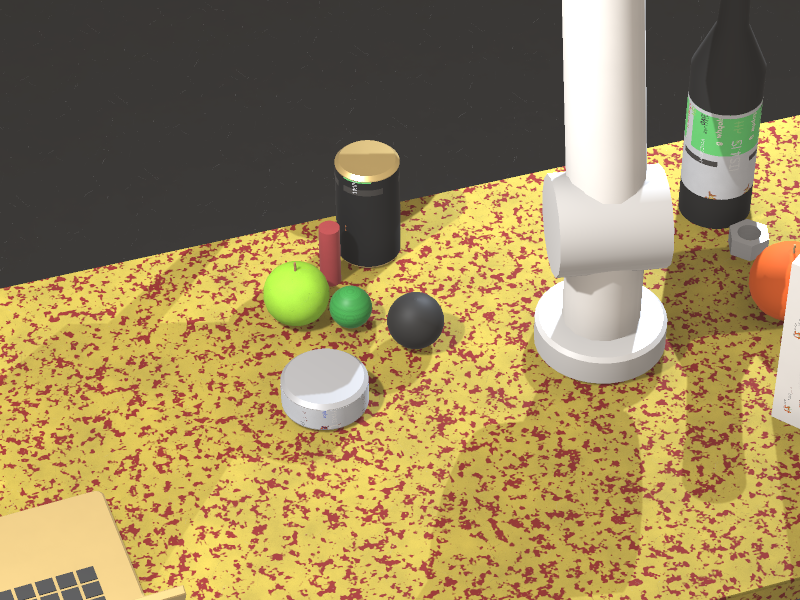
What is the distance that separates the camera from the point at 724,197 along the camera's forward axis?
249.0 centimetres

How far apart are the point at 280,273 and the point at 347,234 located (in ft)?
0.338

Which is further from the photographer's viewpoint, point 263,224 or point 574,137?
point 263,224

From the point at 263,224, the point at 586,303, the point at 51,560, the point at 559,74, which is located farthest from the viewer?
the point at 559,74

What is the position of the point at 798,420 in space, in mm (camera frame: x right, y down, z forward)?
(381, 115, 2292)

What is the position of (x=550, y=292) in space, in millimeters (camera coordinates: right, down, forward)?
(150, -7, 2394)

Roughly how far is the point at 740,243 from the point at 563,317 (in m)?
0.230

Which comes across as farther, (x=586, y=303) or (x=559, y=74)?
(x=559, y=74)

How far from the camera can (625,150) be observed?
222.3 cm

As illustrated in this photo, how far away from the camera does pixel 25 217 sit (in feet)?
13.083

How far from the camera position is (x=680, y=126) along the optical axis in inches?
163.59

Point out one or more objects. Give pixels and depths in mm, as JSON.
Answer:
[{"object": "can", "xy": [324, 389], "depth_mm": 2294}, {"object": "ball", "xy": [415, 320], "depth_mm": 2346}]

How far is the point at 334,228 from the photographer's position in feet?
7.924

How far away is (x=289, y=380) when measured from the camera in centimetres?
230.3

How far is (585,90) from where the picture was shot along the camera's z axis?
86.70 inches

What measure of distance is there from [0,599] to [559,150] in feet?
7.021

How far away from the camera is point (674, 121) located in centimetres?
416.6

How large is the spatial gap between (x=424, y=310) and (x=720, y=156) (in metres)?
0.357
